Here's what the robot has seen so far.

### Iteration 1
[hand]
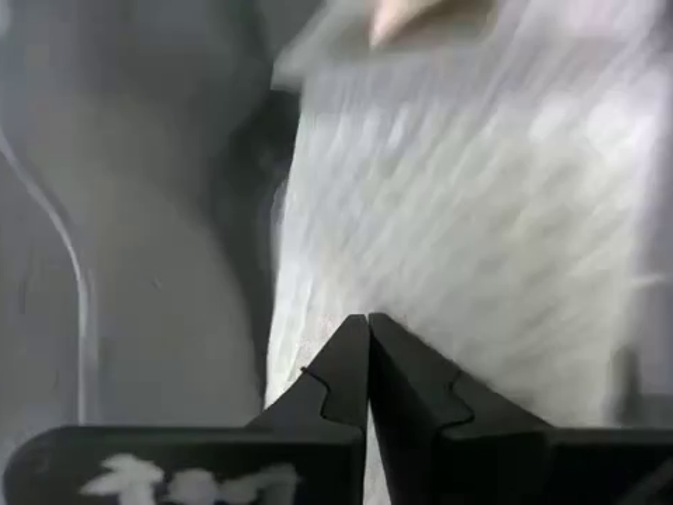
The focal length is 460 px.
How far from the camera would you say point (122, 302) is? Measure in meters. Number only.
0.190

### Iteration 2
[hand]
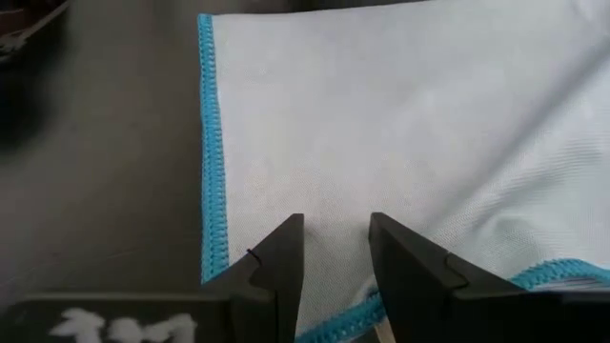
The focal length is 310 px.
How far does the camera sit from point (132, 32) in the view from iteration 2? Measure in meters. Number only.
0.159

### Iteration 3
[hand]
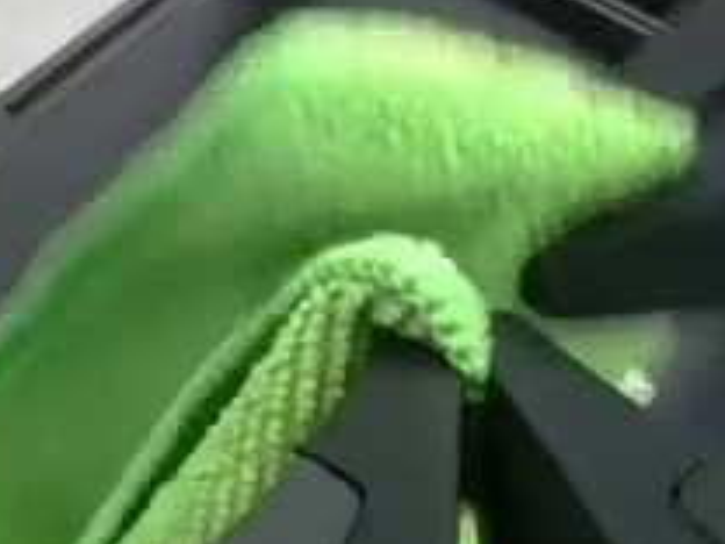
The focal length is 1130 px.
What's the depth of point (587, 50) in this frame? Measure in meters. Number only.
0.550
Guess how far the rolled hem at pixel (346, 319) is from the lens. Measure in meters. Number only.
0.095
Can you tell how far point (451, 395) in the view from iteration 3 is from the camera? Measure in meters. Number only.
0.086
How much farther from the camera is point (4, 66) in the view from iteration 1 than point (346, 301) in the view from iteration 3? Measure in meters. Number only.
0.131

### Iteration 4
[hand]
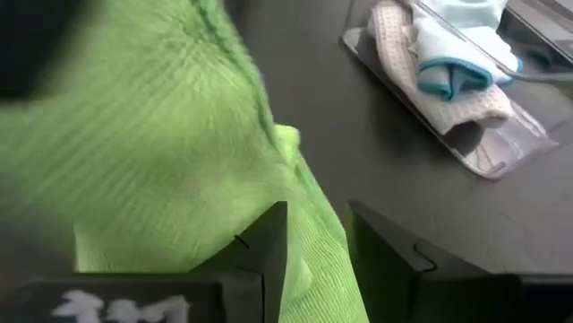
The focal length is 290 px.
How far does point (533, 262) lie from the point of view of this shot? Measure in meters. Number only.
0.225
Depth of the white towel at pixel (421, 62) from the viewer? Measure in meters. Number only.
0.260
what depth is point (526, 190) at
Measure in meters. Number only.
0.272

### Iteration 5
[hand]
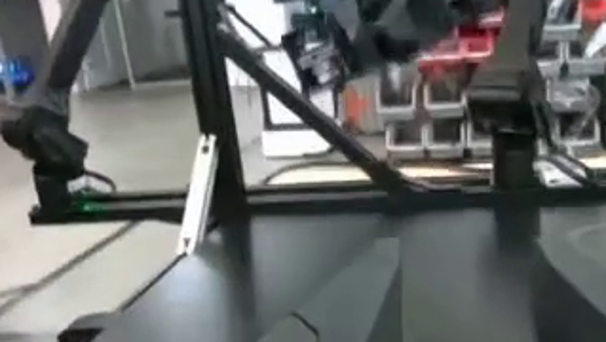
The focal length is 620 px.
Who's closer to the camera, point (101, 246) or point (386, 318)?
point (386, 318)
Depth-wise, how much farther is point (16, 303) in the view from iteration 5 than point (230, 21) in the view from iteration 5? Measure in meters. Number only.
1.979
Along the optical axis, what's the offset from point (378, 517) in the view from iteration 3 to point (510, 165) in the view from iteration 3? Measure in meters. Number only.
0.037
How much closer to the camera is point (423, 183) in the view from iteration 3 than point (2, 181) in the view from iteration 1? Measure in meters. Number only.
0.112
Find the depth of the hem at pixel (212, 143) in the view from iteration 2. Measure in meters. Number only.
0.125
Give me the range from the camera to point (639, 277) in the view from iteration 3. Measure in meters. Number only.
0.112
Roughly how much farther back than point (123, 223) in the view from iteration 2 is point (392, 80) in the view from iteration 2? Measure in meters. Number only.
0.038
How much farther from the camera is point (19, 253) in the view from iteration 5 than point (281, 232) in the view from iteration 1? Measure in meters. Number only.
3.102
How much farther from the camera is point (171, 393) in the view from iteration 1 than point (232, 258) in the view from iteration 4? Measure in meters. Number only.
0.116
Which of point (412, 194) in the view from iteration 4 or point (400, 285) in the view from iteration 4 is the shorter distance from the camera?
point (400, 285) in the view from iteration 4
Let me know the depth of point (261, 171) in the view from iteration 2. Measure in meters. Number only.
0.123
